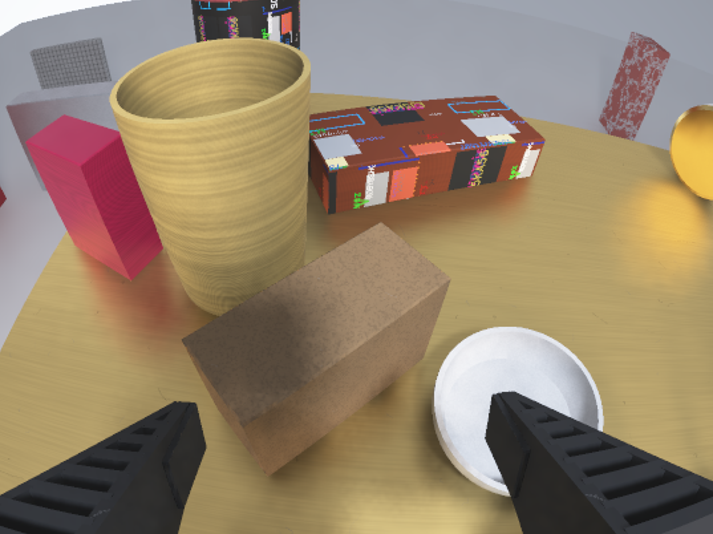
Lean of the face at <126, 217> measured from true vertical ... 0 degrees
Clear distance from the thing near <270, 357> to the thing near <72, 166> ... 9.4 centimetres
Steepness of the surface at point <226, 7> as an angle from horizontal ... 89 degrees
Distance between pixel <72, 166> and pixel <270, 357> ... 13.0 centimetres
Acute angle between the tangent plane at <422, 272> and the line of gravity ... 90 degrees
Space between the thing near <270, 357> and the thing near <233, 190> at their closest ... 2.7 centimetres
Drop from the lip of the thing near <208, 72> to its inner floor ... 10.6 centimetres
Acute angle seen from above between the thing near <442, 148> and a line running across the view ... 21 degrees
